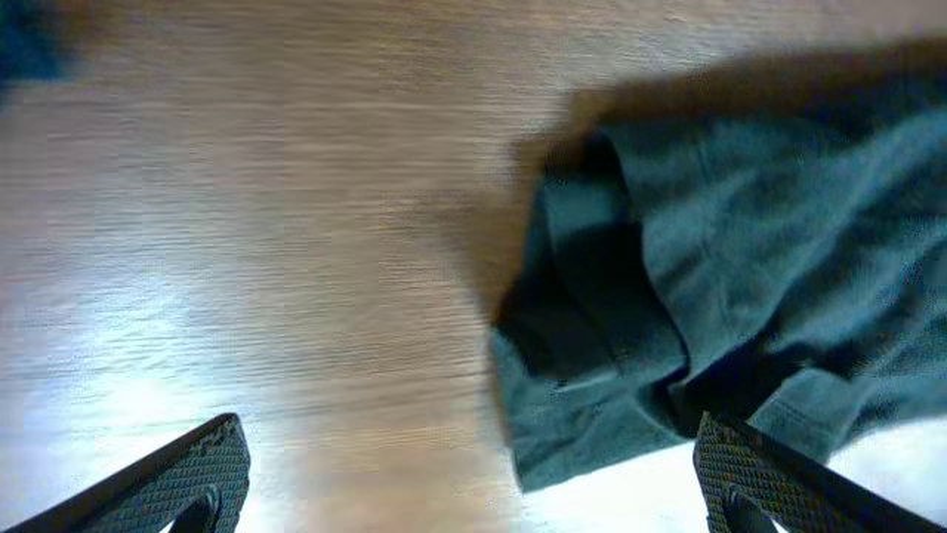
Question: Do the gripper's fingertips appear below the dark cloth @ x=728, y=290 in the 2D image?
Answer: Yes.

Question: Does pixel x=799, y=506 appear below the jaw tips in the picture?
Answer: Yes.

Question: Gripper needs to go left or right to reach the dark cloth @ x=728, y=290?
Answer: Right.

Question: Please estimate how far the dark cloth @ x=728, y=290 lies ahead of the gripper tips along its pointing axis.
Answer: 5 cm.

